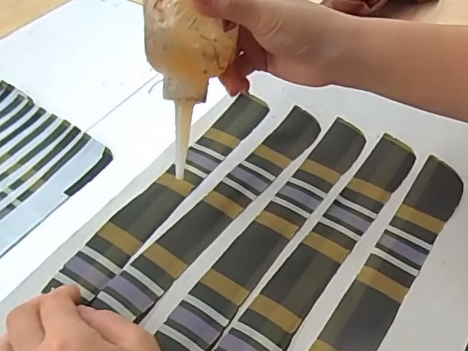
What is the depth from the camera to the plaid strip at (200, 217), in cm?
36.0
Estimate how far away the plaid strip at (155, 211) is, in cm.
37.6
